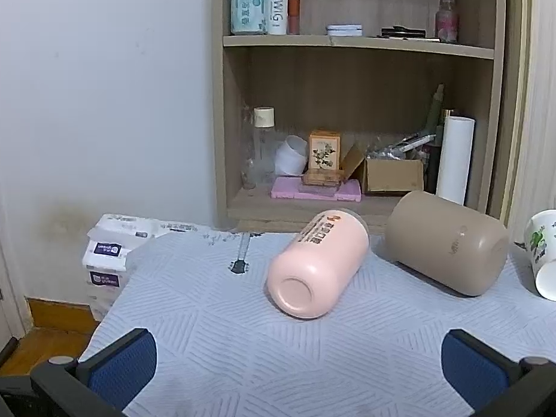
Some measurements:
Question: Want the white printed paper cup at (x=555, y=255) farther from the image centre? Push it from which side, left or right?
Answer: Left

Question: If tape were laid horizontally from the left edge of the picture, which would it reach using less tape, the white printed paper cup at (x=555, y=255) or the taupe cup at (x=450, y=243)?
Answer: The taupe cup

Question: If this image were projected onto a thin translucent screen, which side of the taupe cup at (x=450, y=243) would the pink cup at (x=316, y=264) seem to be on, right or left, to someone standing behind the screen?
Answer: Right

